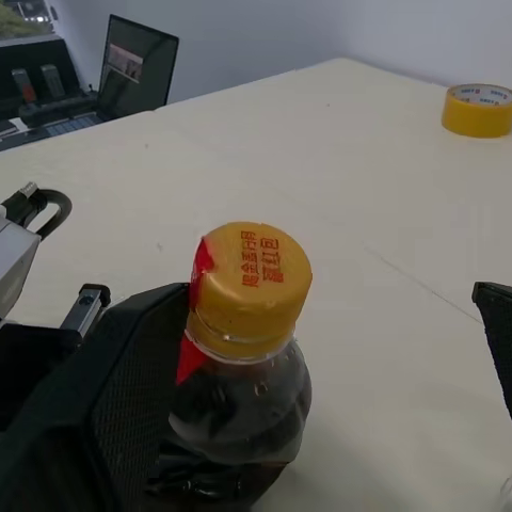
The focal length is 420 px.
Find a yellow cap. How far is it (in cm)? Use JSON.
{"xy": [251, 277], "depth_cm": 9.9}
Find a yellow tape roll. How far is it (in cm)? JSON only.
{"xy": [481, 111], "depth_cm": 48.4}
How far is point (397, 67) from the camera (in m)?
0.698
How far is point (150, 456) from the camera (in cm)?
7.4
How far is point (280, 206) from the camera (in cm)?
40.2
